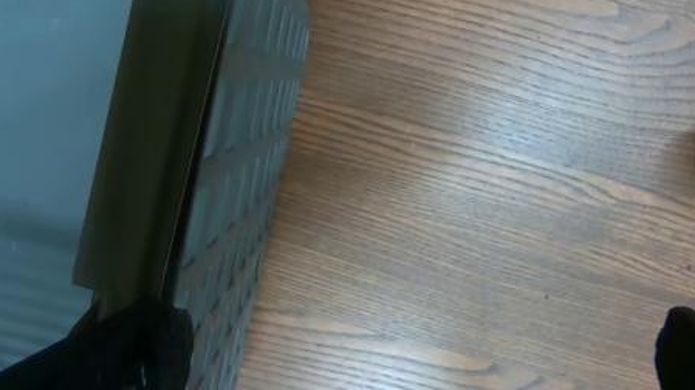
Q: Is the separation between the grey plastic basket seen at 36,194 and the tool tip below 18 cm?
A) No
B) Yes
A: A) No
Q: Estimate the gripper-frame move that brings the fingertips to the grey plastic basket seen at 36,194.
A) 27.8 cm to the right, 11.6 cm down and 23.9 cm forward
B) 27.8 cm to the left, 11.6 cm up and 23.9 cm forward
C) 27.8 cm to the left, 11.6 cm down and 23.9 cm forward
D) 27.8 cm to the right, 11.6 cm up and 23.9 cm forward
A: C) 27.8 cm to the left, 11.6 cm down and 23.9 cm forward
